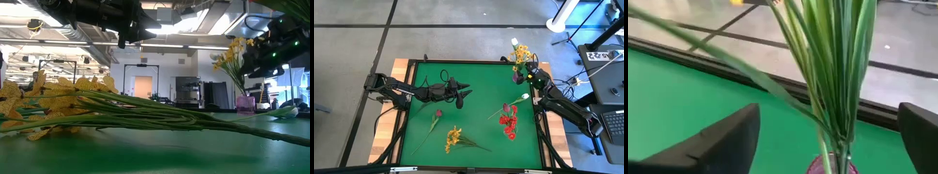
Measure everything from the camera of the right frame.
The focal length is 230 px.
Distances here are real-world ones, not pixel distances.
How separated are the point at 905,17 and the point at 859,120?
2339 mm

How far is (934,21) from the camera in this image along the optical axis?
2.049 meters

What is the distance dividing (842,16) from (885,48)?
194.5cm

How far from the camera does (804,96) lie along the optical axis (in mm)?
313

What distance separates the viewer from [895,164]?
23.1cm

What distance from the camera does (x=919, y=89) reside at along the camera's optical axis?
4.731ft

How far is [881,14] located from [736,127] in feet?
8.343

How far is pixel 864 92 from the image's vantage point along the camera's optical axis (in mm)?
1491

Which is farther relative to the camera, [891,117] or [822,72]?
[891,117]

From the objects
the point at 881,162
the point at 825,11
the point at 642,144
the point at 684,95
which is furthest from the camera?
the point at 684,95

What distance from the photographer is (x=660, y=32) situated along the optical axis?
2.446 m

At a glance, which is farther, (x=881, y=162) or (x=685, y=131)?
(x=685, y=131)

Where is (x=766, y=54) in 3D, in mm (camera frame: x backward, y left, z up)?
(-1905, 130, 271)

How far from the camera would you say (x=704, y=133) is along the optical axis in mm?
76

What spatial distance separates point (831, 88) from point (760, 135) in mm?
197

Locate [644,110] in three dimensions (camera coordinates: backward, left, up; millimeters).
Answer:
(-344, 194, -33)

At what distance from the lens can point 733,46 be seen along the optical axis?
6.807 ft

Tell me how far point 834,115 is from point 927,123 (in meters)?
0.042

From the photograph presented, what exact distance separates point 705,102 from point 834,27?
0.286 m

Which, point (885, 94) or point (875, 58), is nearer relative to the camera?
point (885, 94)

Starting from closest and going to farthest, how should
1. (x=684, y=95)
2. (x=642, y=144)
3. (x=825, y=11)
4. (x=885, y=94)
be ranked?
(x=825, y=11) → (x=642, y=144) → (x=684, y=95) → (x=885, y=94)

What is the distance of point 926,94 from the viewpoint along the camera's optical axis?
1.403 m

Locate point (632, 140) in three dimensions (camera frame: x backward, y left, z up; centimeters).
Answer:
(-30.6, 18.6, -6.6)
